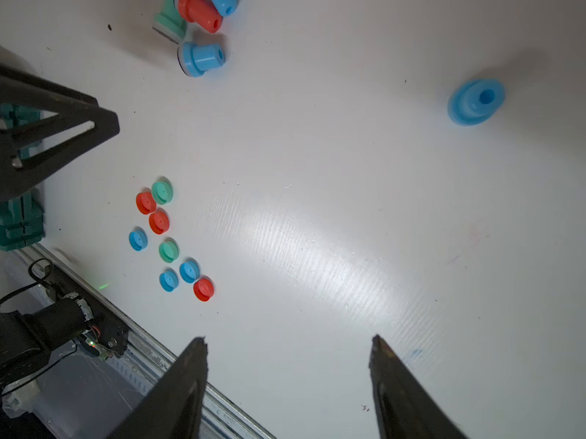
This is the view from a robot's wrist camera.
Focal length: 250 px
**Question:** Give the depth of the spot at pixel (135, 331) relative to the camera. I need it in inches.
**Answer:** Maybe 15.2 inches.

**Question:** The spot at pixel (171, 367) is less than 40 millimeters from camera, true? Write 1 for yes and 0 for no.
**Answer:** 0

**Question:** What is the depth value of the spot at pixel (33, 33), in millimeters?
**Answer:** Maybe 299 millimeters.

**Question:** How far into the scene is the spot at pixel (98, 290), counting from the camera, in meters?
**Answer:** Looks like 0.395 meters.

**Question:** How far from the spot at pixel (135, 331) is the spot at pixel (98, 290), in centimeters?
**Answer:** I get 9.0 centimeters.

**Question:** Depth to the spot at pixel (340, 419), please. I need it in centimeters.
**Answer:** 28.6 centimeters.

